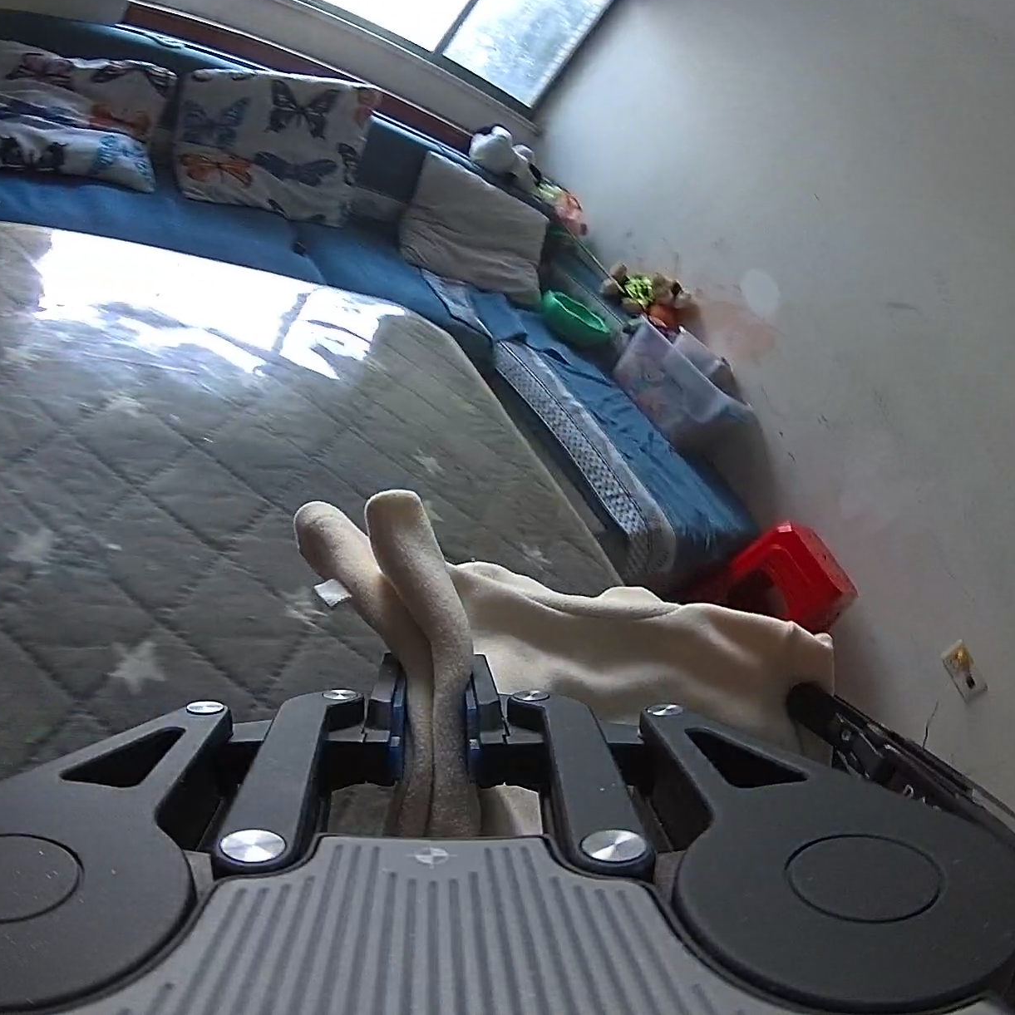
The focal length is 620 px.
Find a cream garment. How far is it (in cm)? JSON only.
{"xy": [622, 648], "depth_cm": 20.2}
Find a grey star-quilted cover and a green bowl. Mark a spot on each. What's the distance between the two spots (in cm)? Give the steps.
Grey star-quilted cover: pixel (123, 420), depth ≈ 30.4 cm
Green bowl: pixel (566, 318), depth ≈ 201.3 cm
Gap in the image plane ≈ 89.2 cm
Depth gap = 201.3 - 30.4 = 170.9 cm
Total distance = √(gap in the image plane² + depth gap²) = √(89.2² + 170.9²) = 192.8 cm
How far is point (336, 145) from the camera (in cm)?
164.2
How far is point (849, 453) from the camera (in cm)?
162.0
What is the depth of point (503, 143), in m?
2.056
